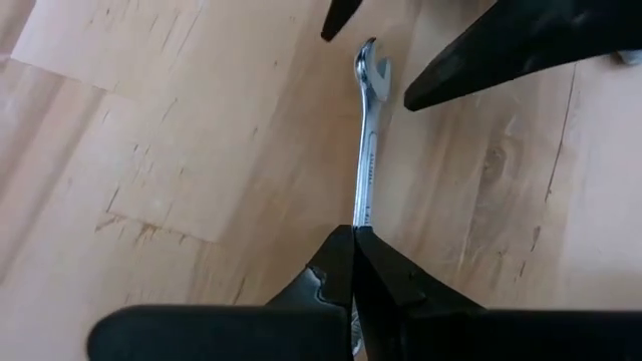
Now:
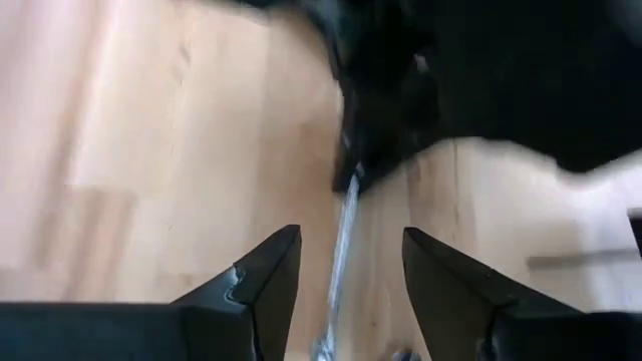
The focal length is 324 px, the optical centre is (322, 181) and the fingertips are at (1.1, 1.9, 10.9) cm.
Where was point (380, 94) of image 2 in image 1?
out of view
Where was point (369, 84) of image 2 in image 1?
out of view
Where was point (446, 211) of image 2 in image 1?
[524, 228]
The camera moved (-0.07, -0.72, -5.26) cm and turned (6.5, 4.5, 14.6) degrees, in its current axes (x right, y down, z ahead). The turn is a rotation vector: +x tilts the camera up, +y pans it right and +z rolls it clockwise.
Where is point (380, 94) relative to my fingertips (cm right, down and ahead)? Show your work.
Match in image 1: out of view, so can't triangulate
Estimated depth ≈ 12.3 cm
Right of the camera = (x - centre x) × depth / focal length = (380 - 322) × 12.3 / 324 = 2.2 cm
Down from the camera = (y - centre y) × depth / focal length = (94 - 181) × 12.3 / 324 = -3.3 cm
Offset = (right, down, depth) - fingertips = (2.2, -3.3, 12.3) - (1.1, 1.9, 10.9) = (1.1, -5.2, 1.4) cm
Between the fingers? no
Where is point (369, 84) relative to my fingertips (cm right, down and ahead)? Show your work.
Match in image 1: out of view, so can't triangulate
Estimated depth ≈ 11.9 cm
Right of the camera = (x - centre x) × depth / focal length = (369 - 322) × 11.9 / 324 = 1.7 cm
Down from the camera = (y - centre y) × depth / focal length = (84 - 181) × 11.9 / 324 = -3.6 cm
Offset = (right, down, depth) - fingertips = (1.7, -3.6, 11.9) - (1.1, 1.9, 10.9) = (0.6, -5.5, 1.0) cm
Between the fingers? no
